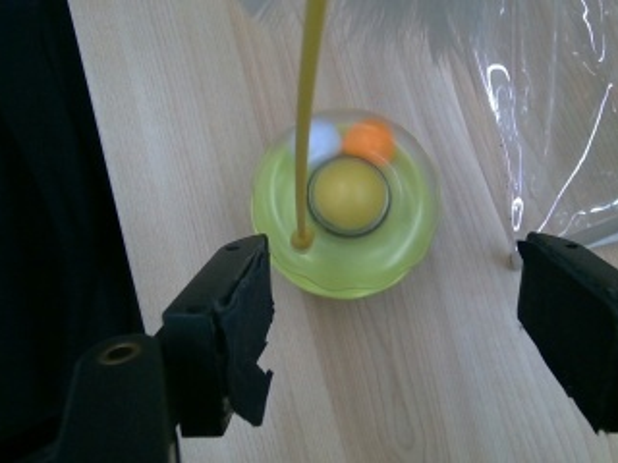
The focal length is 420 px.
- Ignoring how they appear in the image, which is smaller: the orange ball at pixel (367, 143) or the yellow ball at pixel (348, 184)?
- the orange ball
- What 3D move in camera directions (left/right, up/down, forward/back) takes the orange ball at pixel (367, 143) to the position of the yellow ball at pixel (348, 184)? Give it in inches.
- 0.3 in to the left, 0.8 in down, 0.4 in back
